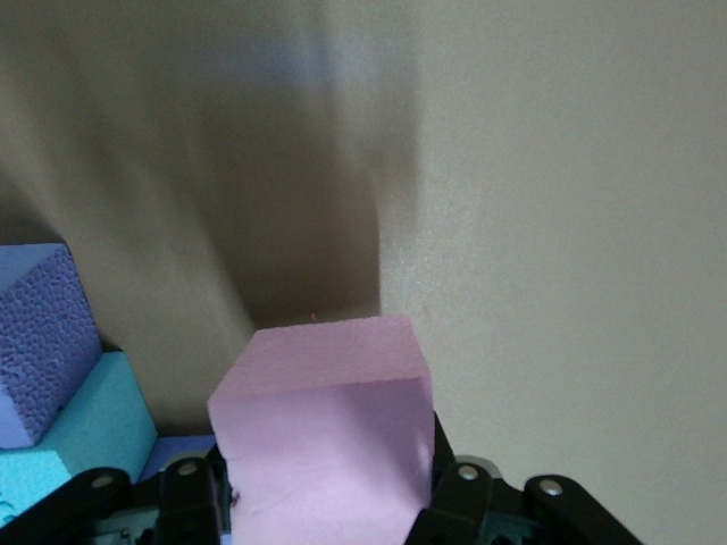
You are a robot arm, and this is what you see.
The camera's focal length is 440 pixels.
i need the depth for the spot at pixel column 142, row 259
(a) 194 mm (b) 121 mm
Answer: a
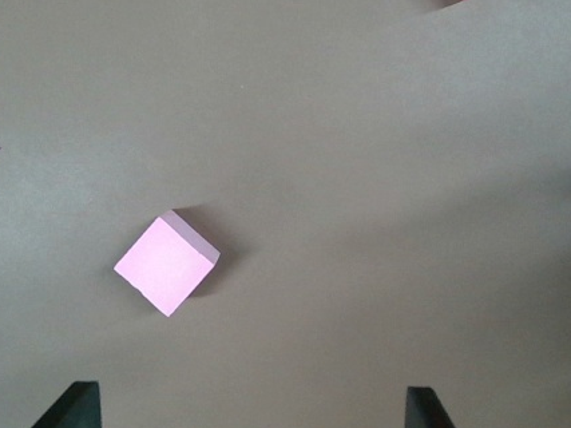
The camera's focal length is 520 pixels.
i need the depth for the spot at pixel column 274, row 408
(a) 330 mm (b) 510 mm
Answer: b
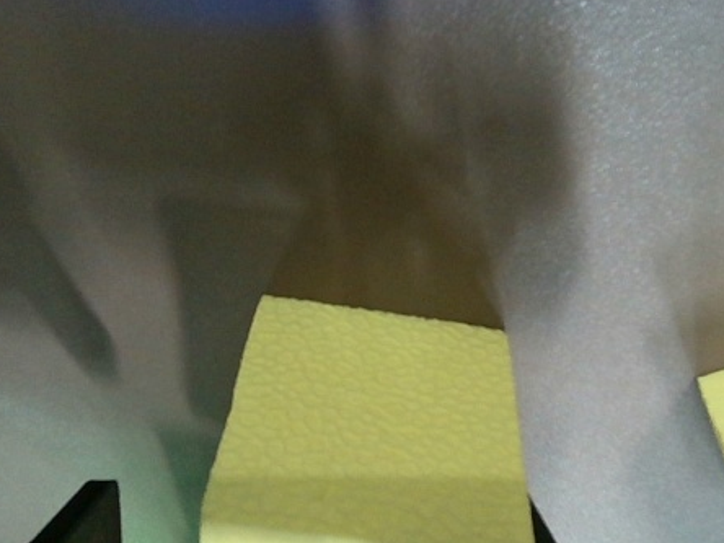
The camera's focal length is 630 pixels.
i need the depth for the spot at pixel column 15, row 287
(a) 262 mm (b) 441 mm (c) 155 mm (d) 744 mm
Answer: c
